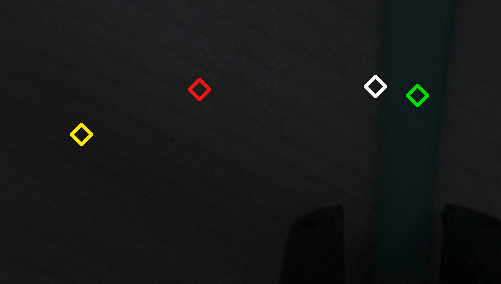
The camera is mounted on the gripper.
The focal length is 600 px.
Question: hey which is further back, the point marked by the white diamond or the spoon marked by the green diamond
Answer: The point marked by the white diamond is further away.

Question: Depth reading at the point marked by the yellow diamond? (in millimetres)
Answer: I'd say 124 mm.

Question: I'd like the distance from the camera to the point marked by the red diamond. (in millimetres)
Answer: Approximately 121 mm.

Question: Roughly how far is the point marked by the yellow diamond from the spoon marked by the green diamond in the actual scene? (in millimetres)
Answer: They're about 67 mm apart.

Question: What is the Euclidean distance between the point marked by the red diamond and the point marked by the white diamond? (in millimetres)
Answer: Roughly 34 mm in a straight line.

